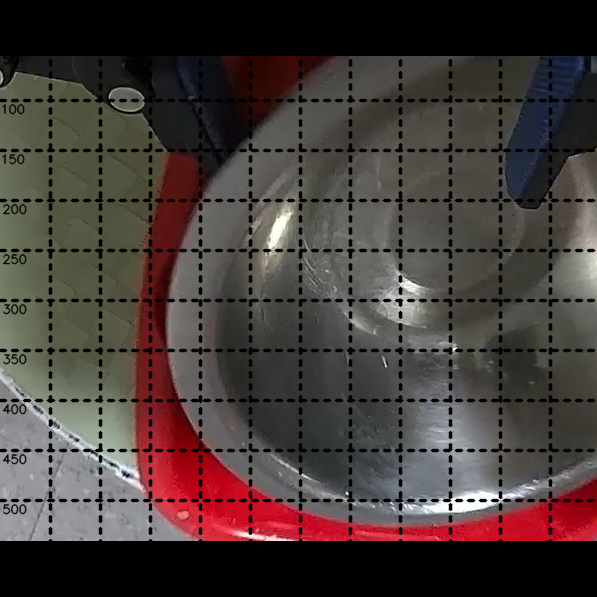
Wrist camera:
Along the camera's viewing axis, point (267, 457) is 15.0 cm out.
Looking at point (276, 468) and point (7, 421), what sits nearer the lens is point (276, 468).
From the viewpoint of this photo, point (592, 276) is 17.0 cm away.
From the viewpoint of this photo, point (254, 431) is 14.6 cm away.
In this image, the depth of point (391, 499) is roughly 16.5 cm.
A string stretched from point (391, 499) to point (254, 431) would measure 5.7 cm.
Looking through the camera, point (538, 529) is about 20.7 cm away.
